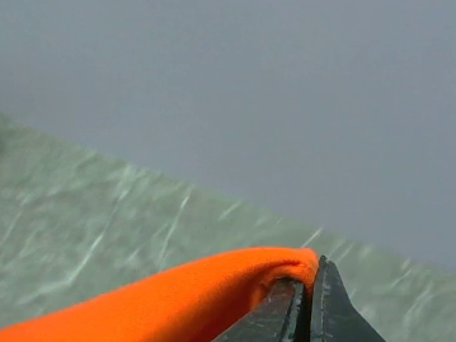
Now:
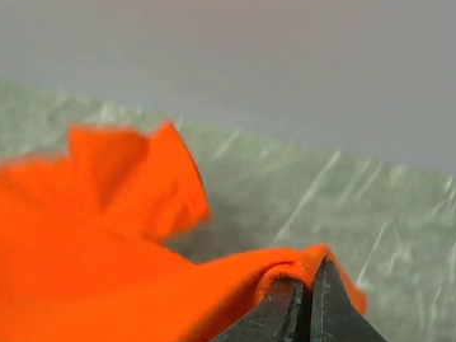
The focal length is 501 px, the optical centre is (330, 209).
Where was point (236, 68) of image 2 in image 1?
[252, 150]
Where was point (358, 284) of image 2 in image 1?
hidden
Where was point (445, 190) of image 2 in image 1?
[403, 268]
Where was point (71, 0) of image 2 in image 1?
[131, 79]
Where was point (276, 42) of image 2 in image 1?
[290, 135]
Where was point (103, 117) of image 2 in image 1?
[126, 174]
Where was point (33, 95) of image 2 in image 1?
[65, 148]
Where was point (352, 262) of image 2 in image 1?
hidden
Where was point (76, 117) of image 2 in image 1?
[102, 171]
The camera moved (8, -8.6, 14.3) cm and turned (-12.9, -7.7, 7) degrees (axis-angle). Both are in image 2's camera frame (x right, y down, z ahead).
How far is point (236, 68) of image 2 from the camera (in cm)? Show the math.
Match in image 1: (252, 150)
Lens distortion: small
Without the rotation = (252, 150) rotated by (12.9, 7.7, -7) degrees = (304, 39)
Parallax in x = 304 - 236 = 68 px
Pixels from centre = 304 - 330 = -26 px
Depth = (focal length · move right - pixels from centre · move ahead) / parallax = (501 · 8 - (-26) · 14.3) / 68 = (4008 - (-371.8)) / 68 = 4379.8 / 68 = 64.4 cm
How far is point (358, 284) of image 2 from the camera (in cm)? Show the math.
Match in image 1: hidden, so can't triangulate
Depth ≈ 60.7 cm
